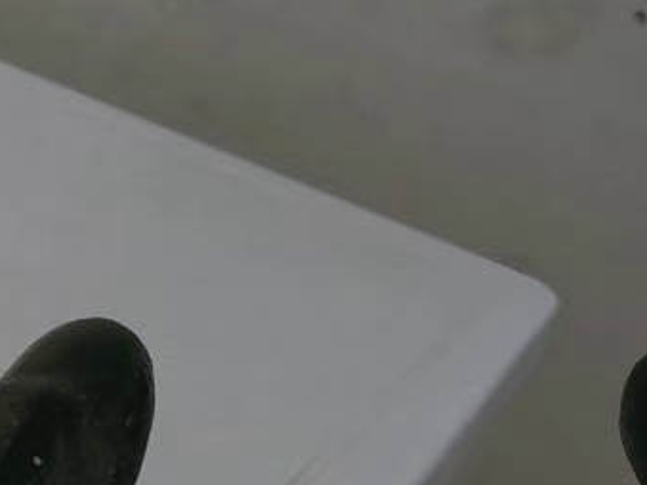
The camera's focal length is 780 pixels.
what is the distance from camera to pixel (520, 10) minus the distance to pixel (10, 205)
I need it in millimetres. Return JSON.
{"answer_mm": 132}
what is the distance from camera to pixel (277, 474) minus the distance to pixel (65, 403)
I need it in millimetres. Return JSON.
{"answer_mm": 163}
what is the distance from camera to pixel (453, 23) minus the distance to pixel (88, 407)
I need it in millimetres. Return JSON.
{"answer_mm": 460}
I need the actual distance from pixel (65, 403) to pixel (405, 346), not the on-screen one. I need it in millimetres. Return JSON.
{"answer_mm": 272}
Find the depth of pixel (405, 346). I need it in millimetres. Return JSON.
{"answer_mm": 338}
